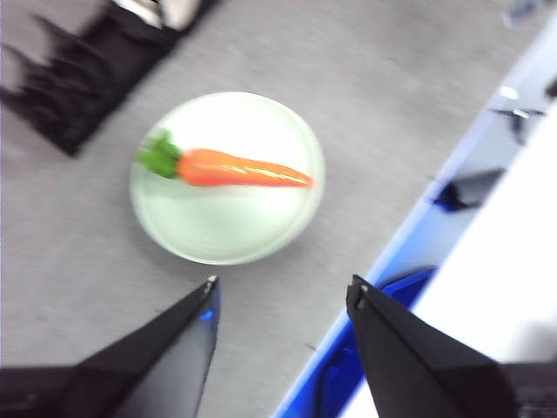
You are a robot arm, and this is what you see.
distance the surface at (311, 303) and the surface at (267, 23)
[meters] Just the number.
0.358

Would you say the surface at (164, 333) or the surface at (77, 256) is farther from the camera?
surface at (77, 256)

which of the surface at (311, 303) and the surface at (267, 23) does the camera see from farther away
surface at (267, 23)

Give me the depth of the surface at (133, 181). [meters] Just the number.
0.453

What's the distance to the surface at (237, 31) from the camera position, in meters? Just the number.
0.512

